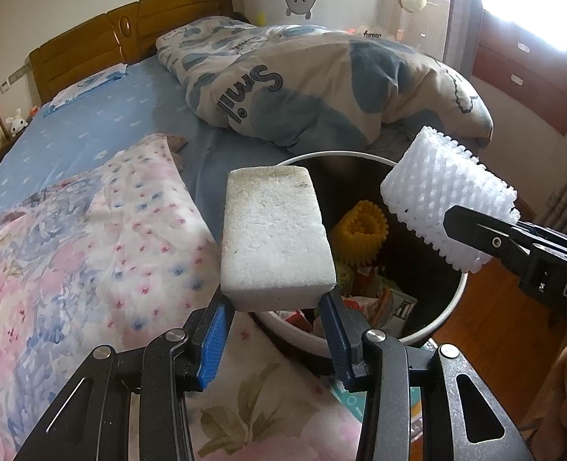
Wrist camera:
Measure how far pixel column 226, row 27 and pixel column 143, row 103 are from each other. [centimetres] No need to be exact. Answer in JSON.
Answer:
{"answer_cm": 97}
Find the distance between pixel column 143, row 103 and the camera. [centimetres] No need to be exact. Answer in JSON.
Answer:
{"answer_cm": 73}
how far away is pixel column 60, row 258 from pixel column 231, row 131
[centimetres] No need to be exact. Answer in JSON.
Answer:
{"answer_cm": 39}
